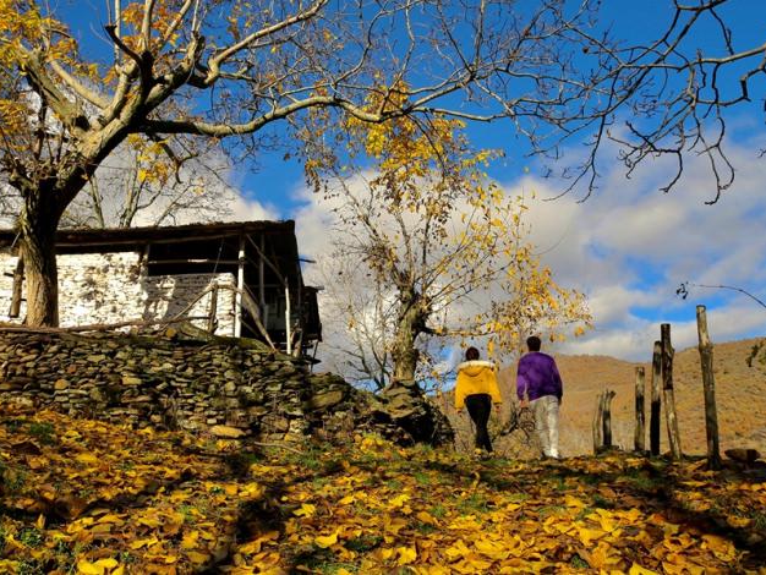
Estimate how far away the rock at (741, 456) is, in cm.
695.7
